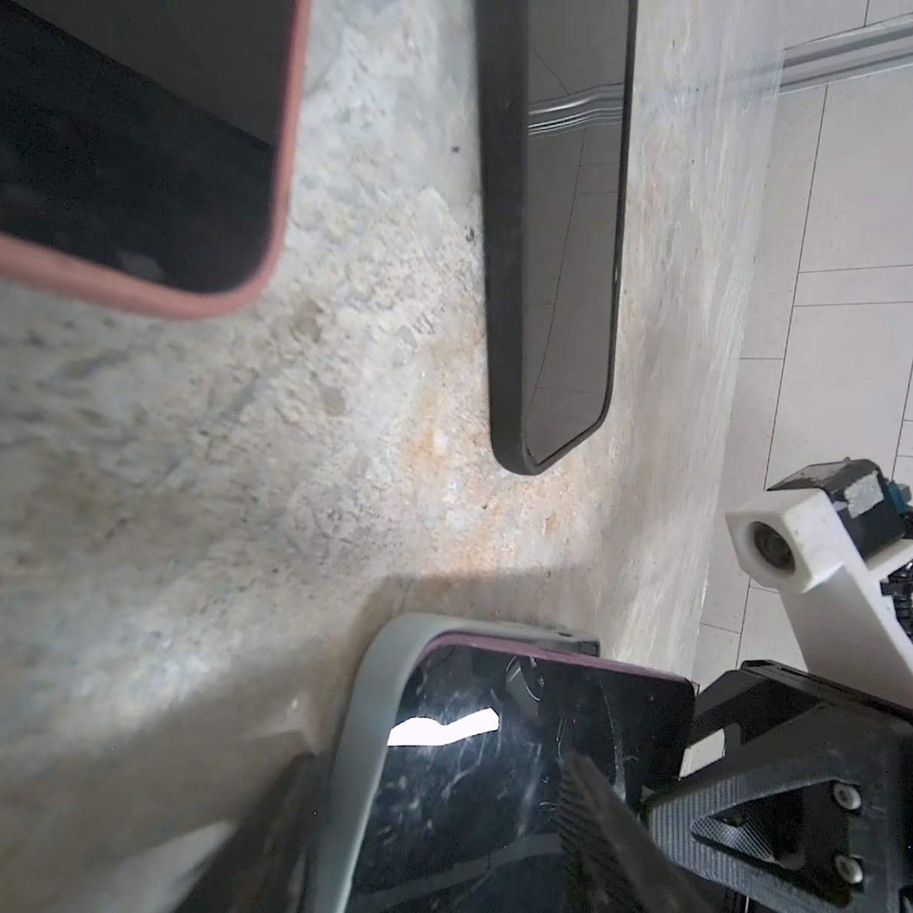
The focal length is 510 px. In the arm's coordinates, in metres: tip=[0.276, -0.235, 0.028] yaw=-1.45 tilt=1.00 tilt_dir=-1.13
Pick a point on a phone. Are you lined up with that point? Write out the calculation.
Phone: pixel (555, 49)
Going straight down, the gripper lands at: (402, 762)
Gap right in the image ~ 0.055 m
Gap up in the image ~ 0.136 m
Image right, in the arm's axes = (cos(yaw), sin(yaw)) = (cos(-1.45), sin(-1.45)) = (0.121, -0.993)
Image up, in the arm's axes = (-sin(yaw), cos(yaw)) = (0.993, 0.121)
Move = gap right * image right + gap up * image up = 0.055 * (0.121, -0.993) + 0.136 * (0.993, 0.121) = (0.142, -0.038) m
Target = tip + move = (0.276, -0.235) + (0.142, -0.038) = (0.418, -0.273) m
Length of the move = sqrt(0.142**2 + (-0.038)**2) = 0.147 m
Lined up (within 0.02 m)? 0.147 >= 0.02, so no
